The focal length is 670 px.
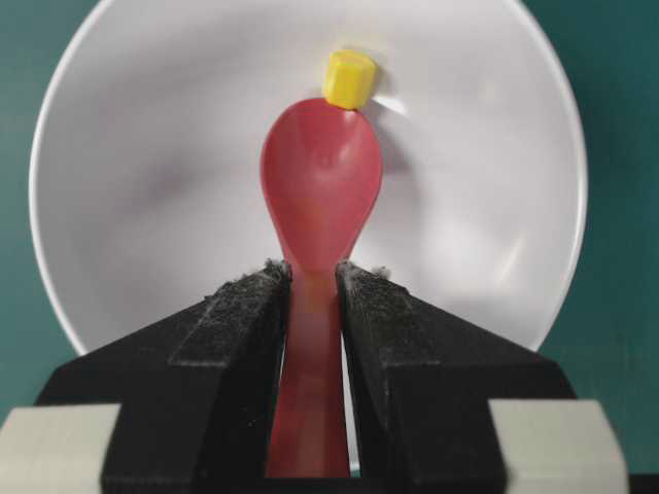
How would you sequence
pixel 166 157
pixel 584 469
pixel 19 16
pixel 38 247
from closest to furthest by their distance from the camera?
pixel 584 469, pixel 38 247, pixel 166 157, pixel 19 16

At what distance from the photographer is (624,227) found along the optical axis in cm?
24.6

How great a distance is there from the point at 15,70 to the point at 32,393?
125 mm

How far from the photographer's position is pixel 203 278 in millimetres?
230

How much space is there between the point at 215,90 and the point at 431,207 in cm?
8.4

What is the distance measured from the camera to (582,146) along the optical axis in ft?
0.59

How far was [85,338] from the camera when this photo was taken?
189mm

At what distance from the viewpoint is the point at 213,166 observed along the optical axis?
0.770 ft

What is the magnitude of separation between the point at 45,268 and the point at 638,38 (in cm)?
21.9

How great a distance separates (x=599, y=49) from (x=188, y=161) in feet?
0.51

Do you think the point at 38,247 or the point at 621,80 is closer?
the point at 38,247

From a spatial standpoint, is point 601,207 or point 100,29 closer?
point 100,29

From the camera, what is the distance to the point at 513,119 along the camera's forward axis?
20.6 centimetres

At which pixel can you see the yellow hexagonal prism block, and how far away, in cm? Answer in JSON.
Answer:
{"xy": [350, 78], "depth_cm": 20.8}

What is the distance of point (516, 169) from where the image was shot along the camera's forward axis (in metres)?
0.21

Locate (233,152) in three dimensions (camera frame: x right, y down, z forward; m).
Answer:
(-0.033, -0.037, 0.237)

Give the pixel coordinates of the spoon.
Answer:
[319, 206]

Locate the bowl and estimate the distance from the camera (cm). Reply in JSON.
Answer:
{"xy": [134, 154], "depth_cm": 21.4}

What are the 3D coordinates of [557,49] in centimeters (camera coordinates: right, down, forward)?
(8.6, -7.7, 24.7)

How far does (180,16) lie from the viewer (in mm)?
202
